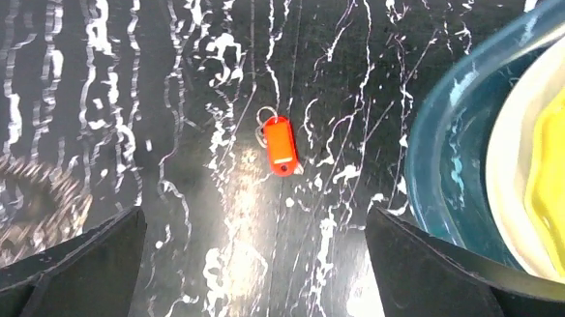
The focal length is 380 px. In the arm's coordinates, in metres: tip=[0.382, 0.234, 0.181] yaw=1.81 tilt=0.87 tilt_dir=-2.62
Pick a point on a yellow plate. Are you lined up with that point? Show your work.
Yellow plate: pixel (544, 196)
Spot straight below the gripper: (323, 180)
Gap right in the image ~ 0.146 m
Gap up in the image ~ -0.006 m
Image right, in the arm's axes = (cos(yaw), sin(yaw)) = (cos(1.81), sin(1.81)) = (-0.237, 0.972)
Image up, in the arm's axes = (-sin(yaw), cos(yaw)) = (-0.972, -0.237)
Move = gap right * image right + gap up * image up = 0.146 * (-0.237, 0.972) + (-0.006) * (-0.972, -0.237) = (-0.029, 0.143) m
Target = tip + move = (0.382, 0.234) + (-0.029, 0.143) = (0.353, 0.377) m
Distance to move = sqrt((-0.029)**2 + 0.143**2) = 0.146 m
Lined up (within 0.02 m)? 0.146 >= 0.02, so no
